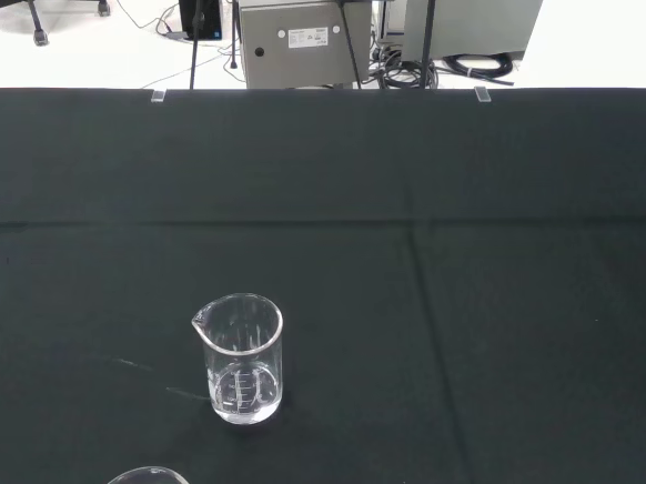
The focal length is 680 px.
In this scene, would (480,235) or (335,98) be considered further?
(335,98)

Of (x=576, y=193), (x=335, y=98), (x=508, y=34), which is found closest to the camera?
(x=576, y=193)

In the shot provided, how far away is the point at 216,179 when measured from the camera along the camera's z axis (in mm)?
871

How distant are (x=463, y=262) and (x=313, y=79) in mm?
1521

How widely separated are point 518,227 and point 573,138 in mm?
234

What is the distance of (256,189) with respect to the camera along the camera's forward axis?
858 mm

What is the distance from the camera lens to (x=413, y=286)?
2.379 ft

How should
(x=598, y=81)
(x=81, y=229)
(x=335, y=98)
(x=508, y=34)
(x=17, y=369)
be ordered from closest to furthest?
(x=17, y=369), (x=81, y=229), (x=335, y=98), (x=598, y=81), (x=508, y=34)

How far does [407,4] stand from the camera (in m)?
2.221

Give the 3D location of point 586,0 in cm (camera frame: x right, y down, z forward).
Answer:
(62.6, -57.5, 163.9)

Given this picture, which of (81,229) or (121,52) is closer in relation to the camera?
(81,229)

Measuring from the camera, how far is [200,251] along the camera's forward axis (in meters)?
0.762

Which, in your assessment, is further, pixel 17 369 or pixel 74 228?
pixel 74 228

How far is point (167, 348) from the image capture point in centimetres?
65.3

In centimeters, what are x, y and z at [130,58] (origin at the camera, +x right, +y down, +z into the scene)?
(-71.9, -68.7, 255.3)

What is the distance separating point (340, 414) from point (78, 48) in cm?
239.5

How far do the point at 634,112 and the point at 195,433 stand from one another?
31.75 inches

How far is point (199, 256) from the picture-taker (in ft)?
2.479

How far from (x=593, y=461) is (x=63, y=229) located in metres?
0.602

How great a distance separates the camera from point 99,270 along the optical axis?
0.735 metres

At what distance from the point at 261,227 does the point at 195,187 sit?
0.385 ft

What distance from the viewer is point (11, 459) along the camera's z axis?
21.99 inches

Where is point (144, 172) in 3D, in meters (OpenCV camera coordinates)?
(-0.231, -0.090, 0.880)
